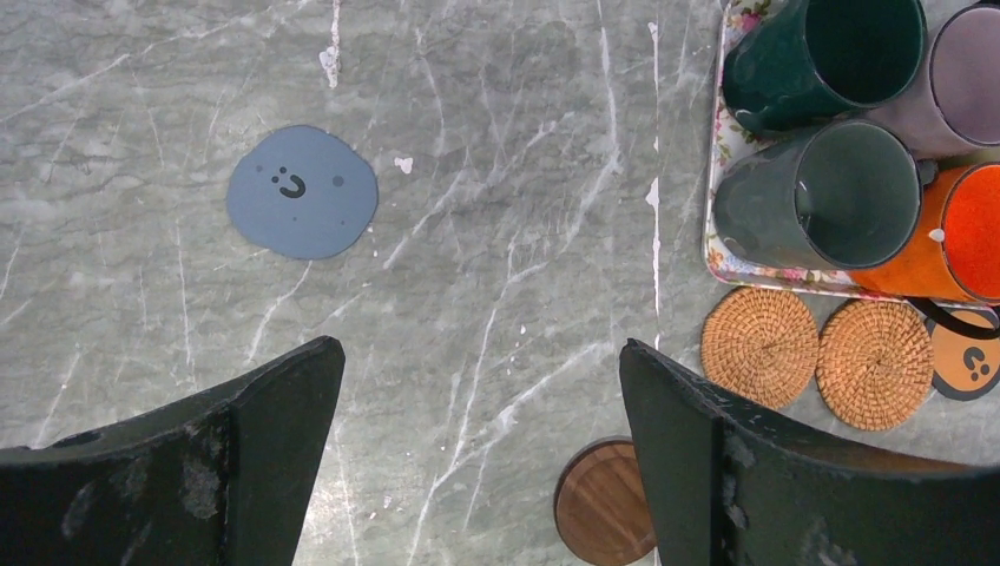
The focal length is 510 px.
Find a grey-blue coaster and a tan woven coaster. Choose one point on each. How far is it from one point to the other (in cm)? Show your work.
Grey-blue coaster: pixel (303, 185), depth ≈ 32.1 cm
Tan woven coaster: pixel (758, 335), depth ≈ 38.2 cm
Difference across the image ≈ 33.5 cm
Depth difference = 38.2 - 32.1 = 6.1 cm
Total distance = √(difference across the image² + depth difference²) = √(33.5² + 6.1²) = 34.1 cm
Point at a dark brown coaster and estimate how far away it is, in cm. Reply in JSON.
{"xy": [602, 512], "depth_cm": 36.0}
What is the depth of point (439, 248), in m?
0.34
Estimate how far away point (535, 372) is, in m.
0.35
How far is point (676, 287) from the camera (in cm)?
37.4
